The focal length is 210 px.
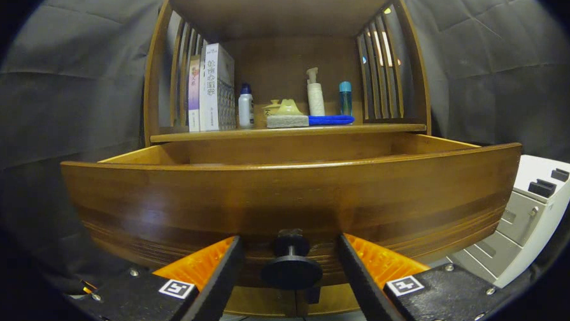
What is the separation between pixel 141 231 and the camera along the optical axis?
15.6cm

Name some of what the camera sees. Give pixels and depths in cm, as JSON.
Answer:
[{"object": "white pump bottle", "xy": [314, 93], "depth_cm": 57.2}, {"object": "sponge", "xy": [287, 117], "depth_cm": 34.2}, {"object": "small blue bottle", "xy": [344, 97], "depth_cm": 56.4}, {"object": "wooden cabinet", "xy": [282, 14], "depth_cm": 44.6}]

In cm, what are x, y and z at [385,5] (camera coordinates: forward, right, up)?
(34.2, 26.3, 45.7)

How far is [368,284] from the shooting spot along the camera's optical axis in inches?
3.08

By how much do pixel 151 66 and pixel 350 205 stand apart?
419 mm

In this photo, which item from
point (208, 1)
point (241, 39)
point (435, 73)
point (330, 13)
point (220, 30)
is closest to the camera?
point (208, 1)

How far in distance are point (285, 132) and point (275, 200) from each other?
211mm

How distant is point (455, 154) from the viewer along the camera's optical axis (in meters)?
0.14

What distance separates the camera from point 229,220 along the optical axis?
149mm

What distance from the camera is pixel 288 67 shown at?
2.082ft

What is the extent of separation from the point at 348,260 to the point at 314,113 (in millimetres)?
521

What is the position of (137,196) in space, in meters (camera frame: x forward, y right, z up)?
(0.146, -0.128, -0.038)

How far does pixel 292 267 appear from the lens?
0.11 metres

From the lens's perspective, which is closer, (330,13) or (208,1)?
(208,1)

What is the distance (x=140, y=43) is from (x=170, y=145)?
3.124ft

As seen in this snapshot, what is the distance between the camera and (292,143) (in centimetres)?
43.5

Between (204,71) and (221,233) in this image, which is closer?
(221,233)

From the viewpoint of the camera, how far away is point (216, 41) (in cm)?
59.8
